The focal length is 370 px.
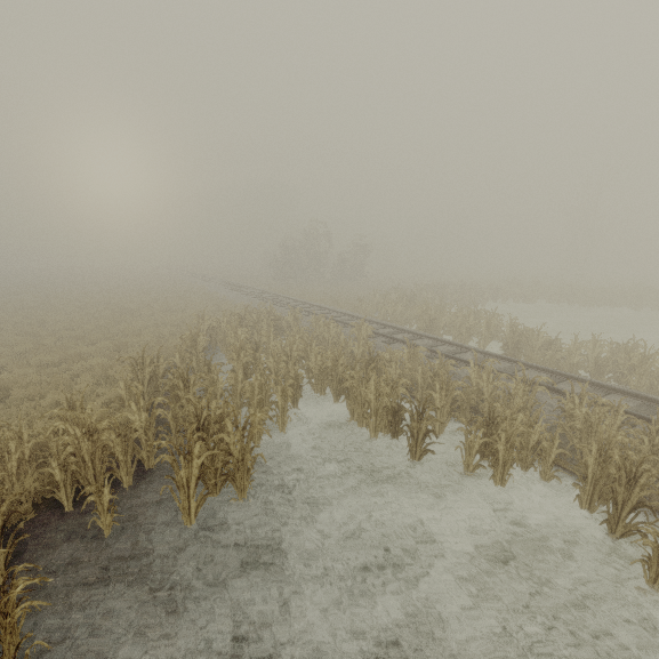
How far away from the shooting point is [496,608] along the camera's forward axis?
17.2 ft

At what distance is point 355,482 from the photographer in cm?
788

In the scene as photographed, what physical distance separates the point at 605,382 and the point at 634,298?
22012 mm

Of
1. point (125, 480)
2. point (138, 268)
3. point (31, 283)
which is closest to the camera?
point (125, 480)

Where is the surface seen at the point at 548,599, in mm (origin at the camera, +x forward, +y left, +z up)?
(5444, -3252, -4013)

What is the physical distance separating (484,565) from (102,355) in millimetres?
15053

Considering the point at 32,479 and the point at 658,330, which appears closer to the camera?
the point at 32,479

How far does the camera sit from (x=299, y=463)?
8468 millimetres

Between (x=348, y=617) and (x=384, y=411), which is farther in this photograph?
(x=384, y=411)

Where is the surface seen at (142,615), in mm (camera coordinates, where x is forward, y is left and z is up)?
(4831, 2571, -3921)

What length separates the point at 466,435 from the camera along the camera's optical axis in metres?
8.09

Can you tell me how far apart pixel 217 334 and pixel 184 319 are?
302 inches

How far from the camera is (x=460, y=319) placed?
18.1 metres

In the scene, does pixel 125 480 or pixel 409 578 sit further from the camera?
pixel 125 480

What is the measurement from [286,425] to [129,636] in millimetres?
5384

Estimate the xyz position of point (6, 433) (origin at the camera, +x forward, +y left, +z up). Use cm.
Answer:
(653, 600, -193)

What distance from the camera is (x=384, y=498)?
743 centimetres

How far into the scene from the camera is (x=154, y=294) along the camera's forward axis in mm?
33251

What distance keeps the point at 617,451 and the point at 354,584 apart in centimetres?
538

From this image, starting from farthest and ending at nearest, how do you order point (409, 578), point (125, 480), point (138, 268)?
point (138, 268) > point (125, 480) > point (409, 578)

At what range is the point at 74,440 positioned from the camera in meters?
6.73

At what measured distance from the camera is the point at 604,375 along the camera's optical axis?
13933mm
